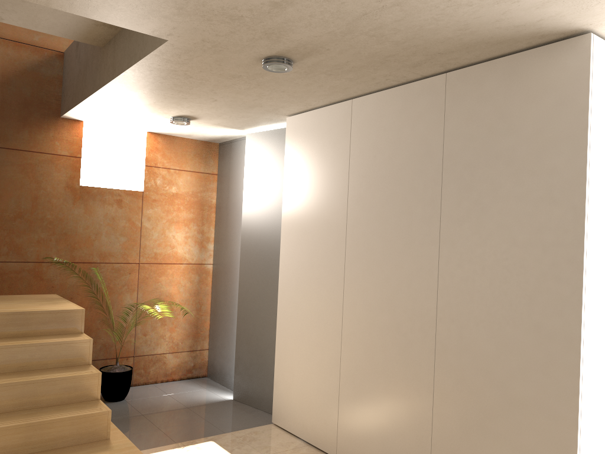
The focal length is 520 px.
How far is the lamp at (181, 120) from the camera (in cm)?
458.1
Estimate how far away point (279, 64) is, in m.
2.960
